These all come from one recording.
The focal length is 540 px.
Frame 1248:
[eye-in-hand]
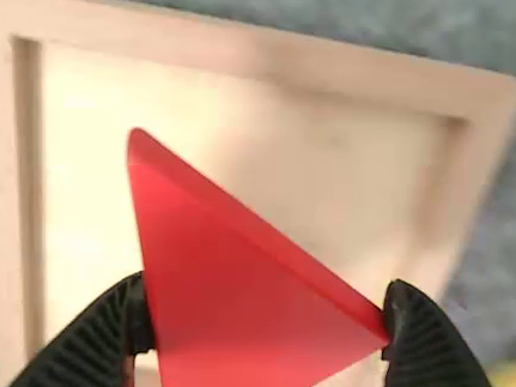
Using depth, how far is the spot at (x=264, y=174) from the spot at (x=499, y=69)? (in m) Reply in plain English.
About 0.062 m apart.
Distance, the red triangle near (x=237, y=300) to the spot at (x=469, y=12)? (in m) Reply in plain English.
My estimate is 0.083 m.
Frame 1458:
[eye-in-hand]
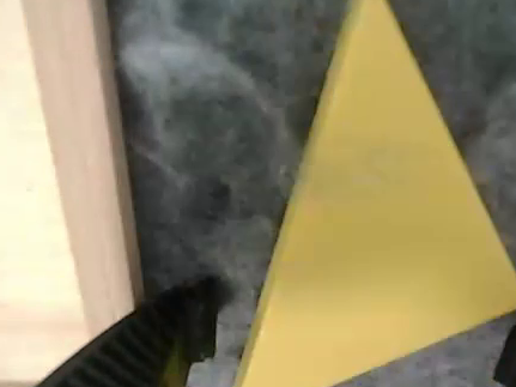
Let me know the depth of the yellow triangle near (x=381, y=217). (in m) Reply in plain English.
Its depth is about 0.098 m.
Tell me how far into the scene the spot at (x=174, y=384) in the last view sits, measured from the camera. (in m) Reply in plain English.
I'd say 0.101 m.
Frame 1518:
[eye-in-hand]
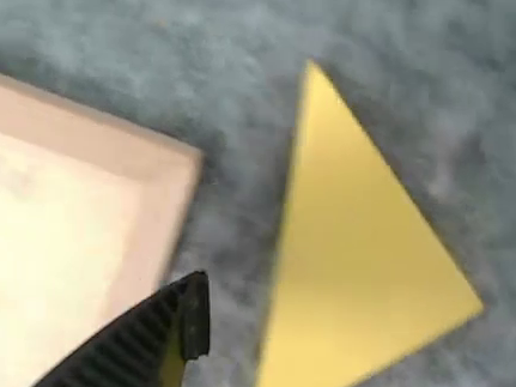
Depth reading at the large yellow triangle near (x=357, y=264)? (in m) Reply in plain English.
Maybe 0.123 m.
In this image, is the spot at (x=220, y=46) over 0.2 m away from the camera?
no
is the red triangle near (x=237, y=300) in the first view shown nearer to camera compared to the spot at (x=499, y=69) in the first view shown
yes
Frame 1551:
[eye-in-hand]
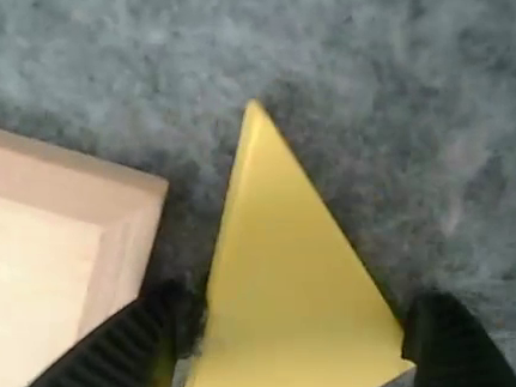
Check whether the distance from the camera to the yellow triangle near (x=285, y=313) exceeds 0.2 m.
no
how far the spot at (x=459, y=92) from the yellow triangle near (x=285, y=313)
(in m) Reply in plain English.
~0.055 m
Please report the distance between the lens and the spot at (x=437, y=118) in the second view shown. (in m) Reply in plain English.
0.089 m or so.
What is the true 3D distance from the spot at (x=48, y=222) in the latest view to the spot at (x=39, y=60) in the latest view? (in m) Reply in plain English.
Roughly 0.032 m.
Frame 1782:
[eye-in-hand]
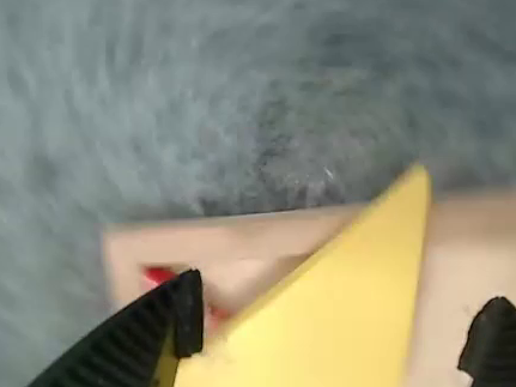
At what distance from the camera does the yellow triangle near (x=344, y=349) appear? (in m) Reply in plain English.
The camera is 0.142 m from the yellow triangle near (x=344, y=349).
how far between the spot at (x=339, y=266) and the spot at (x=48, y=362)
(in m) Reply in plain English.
It's about 0.098 m.
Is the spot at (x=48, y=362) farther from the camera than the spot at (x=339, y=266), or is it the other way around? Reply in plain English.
That's the spot at (x=48, y=362).
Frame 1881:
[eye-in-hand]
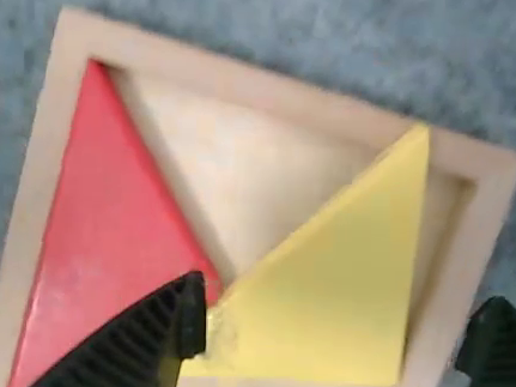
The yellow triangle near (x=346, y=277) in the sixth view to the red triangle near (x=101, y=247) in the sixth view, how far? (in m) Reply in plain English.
Straight line: 0.067 m.
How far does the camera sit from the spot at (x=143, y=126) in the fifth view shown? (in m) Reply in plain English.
Its depth is about 0.147 m.
